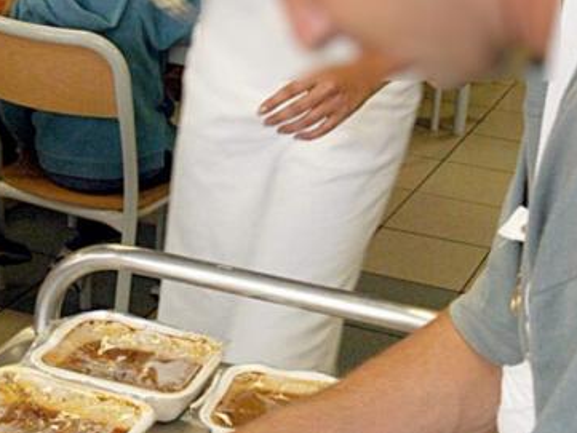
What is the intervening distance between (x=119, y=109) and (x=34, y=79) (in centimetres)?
16

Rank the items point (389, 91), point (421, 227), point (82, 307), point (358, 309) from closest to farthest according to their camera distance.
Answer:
point (358, 309) → point (389, 91) → point (82, 307) → point (421, 227)

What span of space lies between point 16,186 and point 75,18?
0.38 metres

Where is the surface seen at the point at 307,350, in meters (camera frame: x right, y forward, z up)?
(0.03, 1.64, -0.19)

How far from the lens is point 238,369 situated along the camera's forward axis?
114 centimetres

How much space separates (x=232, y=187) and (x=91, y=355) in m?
0.48

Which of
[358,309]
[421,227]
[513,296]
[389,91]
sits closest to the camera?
[513,296]

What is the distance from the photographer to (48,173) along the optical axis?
2.33 meters

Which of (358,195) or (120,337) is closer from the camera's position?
(120,337)

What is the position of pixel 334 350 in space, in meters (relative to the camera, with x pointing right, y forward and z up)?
(0.07, 1.72, -0.20)

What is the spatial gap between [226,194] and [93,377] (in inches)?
20.7

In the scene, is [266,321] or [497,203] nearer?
[266,321]

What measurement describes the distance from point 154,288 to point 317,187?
1.28 metres

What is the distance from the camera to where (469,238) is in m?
3.27

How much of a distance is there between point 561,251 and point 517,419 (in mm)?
323

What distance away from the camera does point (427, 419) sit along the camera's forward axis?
844mm

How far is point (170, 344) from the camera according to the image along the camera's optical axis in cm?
119

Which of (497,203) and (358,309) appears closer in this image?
(358,309)

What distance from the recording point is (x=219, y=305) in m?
1.70

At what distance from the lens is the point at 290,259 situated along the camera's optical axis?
5.21 ft

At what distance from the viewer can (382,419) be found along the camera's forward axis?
852 mm

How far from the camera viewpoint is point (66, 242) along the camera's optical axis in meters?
2.96

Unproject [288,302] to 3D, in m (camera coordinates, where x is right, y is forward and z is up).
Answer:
(0.00, 1.08, -0.08)
